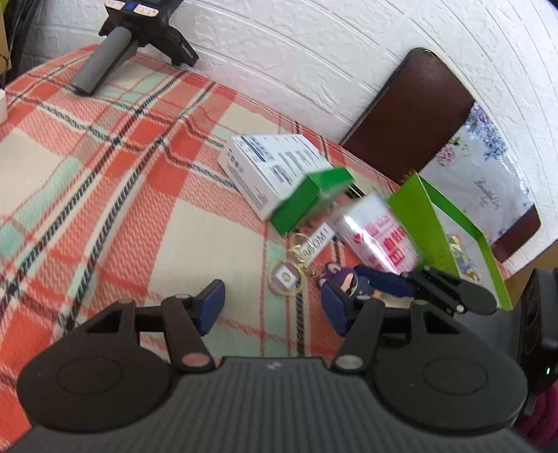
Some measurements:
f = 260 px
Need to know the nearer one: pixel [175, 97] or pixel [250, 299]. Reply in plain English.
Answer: Pixel [250, 299] is closest.
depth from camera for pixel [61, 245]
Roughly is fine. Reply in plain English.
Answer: The depth is 12 cm.
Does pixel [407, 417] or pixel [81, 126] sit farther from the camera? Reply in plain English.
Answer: Pixel [81, 126] is farther.
